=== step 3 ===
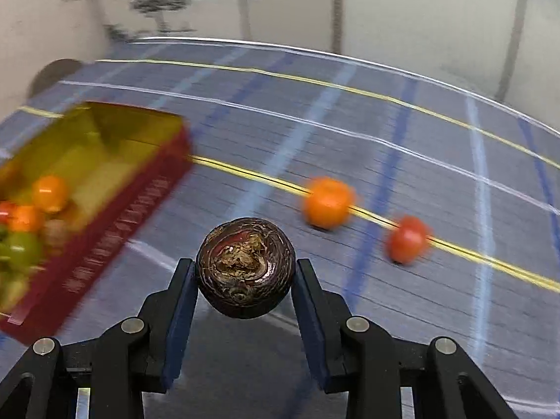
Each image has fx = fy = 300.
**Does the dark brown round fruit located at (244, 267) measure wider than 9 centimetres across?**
Nope.

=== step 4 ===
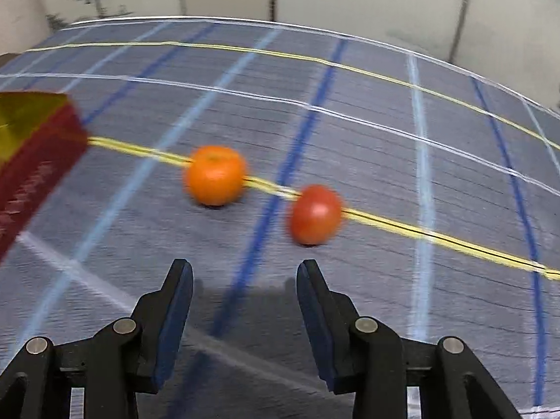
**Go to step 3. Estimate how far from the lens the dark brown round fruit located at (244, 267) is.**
10.3 centimetres.

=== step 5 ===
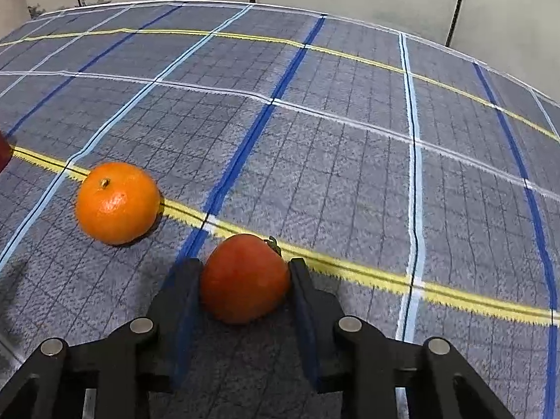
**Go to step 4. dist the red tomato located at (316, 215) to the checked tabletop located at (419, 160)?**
12.6 centimetres.

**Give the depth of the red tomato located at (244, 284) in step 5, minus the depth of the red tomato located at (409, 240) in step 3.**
-8.1 centimetres.

